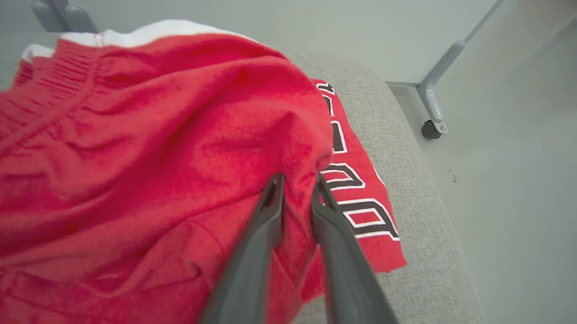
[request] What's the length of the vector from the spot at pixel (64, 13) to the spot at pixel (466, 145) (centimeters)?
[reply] approx. 104.1 centimeters
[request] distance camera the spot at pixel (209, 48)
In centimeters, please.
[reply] approx. 11.8 centimeters
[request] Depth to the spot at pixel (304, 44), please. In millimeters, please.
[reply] approx. 569 millimeters
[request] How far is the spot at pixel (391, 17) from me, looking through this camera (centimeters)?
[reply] approx. 54.8 centimeters
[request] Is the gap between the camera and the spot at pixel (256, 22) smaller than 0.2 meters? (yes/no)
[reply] no
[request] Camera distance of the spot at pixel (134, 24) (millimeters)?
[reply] approx. 466 millimeters
